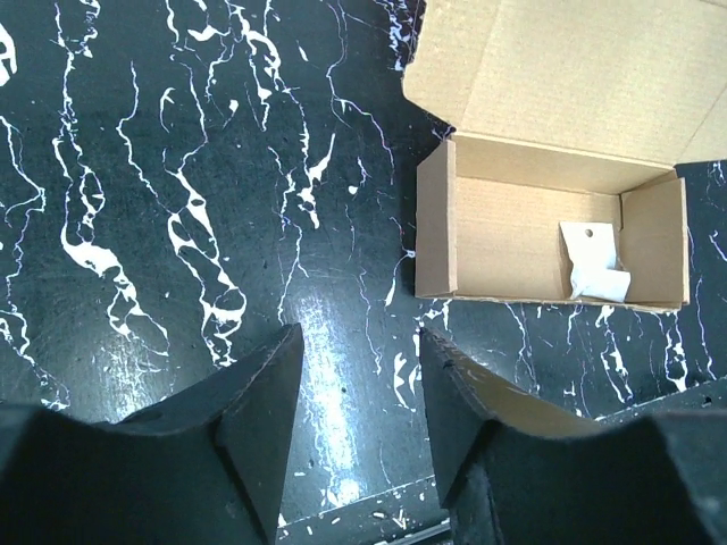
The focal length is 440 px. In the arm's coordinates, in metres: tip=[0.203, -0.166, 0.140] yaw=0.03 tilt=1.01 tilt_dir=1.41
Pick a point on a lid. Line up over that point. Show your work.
Lid: at (617, 78)
Spot straight below the gripper: (298, 330)
Error right in the image ≈ 0.170 m
Error up in the image ≈ 0.149 m
Image right, in the arm's axes = (cos(yaw), sin(yaw)) = (cos(0.03), sin(0.03)) = (1.000, 0.030)
Image up, in the arm's axes = (-sin(yaw), cos(yaw)) = (-0.030, 1.000)
Move = error right × image right + error up × image up = 0.170 × (1.000, 0.030) + 0.149 × (-0.030, 1.000) = (0.166, 0.154) m
Goal = tip + move = (0.203, -0.166) + (0.166, 0.154) = (0.369, -0.012) m
Length of the move = √(0.166² + 0.154²) = 0.226 m
Lined up already (within 0.02 m)? 0.226 ≥ 0.02, so no
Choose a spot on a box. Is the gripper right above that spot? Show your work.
Box: at (576, 101)
Spot straight below the gripper: (298, 330)
Error right in the image ≈ 0.149 m
Error up in the image ≈ 0.138 m
Image right, in the arm's axes = (cos(yaw), sin(yaw)) = (cos(0.03), sin(0.03)) = (1.000, 0.030)
Image up, in the arm's axes = (-sin(yaw), cos(yaw)) = (-0.030, 1.000)
Move = error right × image right + error up × image up = 0.149 × (1.000, 0.030) + 0.138 × (-0.030, 1.000) = (0.145, 0.142) m
Goal = tip + move = (0.203, -0.166) + (0.145, 0.142) = (0.348, -0.024) m
Length of the move = √(0.145² + 0.142²) = 0.203 m
Lined up (within 0.02 m)? 0.203 ≥ 0.02, so no
